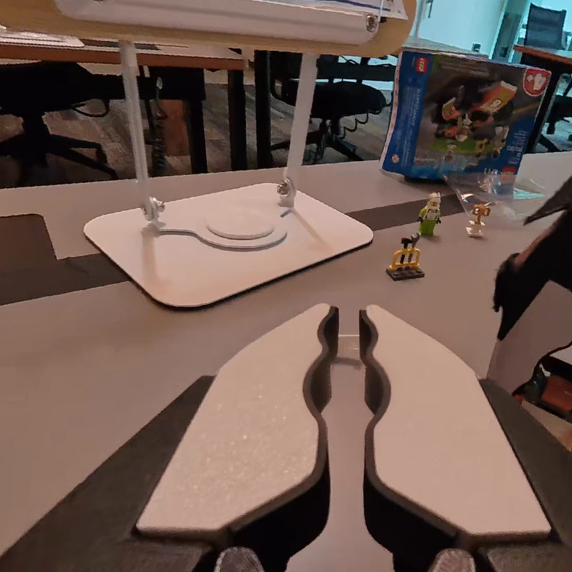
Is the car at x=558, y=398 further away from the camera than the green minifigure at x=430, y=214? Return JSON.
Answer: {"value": false}
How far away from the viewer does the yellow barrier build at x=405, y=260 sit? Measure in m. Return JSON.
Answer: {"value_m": 0.385}
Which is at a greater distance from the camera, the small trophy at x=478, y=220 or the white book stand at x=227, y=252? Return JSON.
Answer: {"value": "small trophy"}
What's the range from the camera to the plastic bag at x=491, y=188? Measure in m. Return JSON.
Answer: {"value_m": 0.519}
